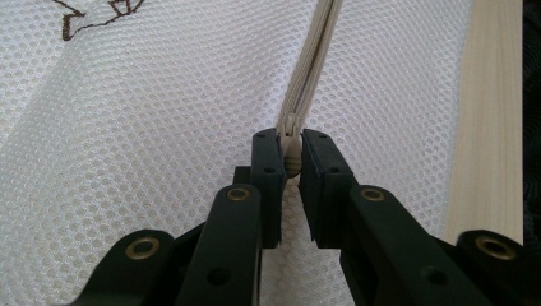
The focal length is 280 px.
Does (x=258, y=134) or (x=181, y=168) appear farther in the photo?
(x=181, y=168)

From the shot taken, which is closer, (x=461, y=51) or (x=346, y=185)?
(x=346, y=185)

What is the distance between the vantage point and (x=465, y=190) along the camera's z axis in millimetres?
136

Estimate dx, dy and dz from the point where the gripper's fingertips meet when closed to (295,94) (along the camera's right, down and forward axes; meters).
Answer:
(0.002, -0.029, 0.019)

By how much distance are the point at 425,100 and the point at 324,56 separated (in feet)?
0.196

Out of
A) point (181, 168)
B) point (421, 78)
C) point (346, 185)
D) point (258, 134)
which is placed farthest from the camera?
point (421, 78)

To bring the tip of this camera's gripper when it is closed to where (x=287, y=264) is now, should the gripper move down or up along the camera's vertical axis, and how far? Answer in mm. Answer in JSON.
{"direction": "down", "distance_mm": 44}

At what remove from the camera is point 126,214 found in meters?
0.114

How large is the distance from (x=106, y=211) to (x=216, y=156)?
1.99 inches

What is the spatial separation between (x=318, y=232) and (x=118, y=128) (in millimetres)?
100

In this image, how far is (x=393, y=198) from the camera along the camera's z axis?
72 millimetres

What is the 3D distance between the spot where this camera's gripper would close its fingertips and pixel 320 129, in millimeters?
23

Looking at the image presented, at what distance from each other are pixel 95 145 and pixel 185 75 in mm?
52

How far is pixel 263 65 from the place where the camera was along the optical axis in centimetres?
14.4

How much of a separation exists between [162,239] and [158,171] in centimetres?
6.6

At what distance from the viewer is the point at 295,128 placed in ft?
0.384

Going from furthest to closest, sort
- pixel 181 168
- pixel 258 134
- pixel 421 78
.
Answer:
pixel 421 78 > pixel 181 168 > pixel 258 134

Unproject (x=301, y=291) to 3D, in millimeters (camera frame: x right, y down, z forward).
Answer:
(13, 58, 115)

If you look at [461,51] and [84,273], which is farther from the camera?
[461,51]

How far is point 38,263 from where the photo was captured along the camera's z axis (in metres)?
0.106

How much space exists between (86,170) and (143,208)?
3.1cm

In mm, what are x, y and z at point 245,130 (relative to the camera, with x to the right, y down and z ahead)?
(-12, -10, 129)

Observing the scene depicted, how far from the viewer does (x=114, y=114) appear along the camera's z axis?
0.126 m

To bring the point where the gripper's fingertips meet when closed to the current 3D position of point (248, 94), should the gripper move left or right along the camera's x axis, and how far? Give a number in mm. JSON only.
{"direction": "left", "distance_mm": 21}

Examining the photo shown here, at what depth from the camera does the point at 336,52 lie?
0.478 ft

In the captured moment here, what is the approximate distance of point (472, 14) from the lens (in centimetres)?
17.1

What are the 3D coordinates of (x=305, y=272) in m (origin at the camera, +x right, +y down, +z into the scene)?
(0.015, 0.051, 0.117)
